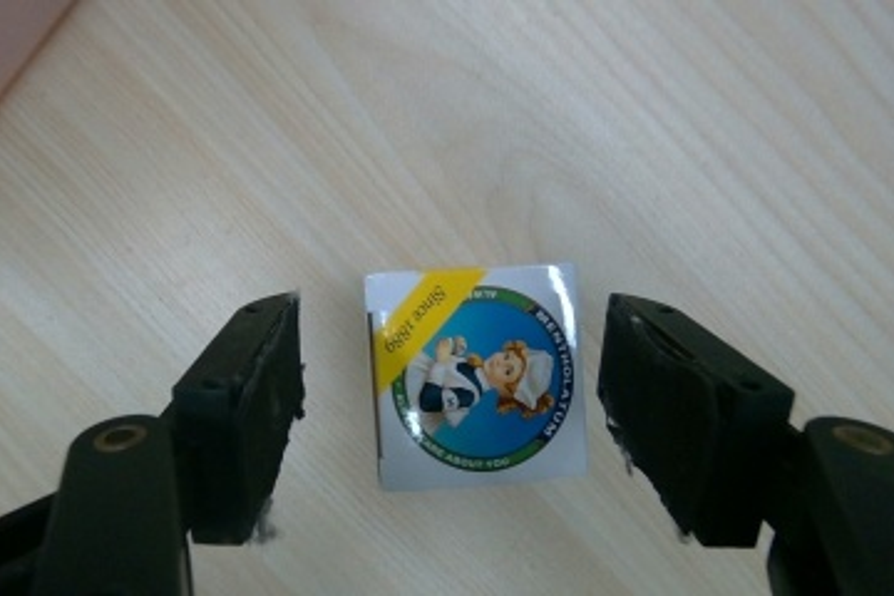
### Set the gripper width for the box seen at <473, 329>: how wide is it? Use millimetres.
About 64 millimetres.

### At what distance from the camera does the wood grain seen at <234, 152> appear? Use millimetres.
Estimated at 170 millimetres.

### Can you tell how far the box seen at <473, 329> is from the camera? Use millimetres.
The box seen at <473, 329> sits about 167 millimetres away.

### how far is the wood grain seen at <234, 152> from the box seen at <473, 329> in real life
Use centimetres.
The distance is about 9.3 centimetres.

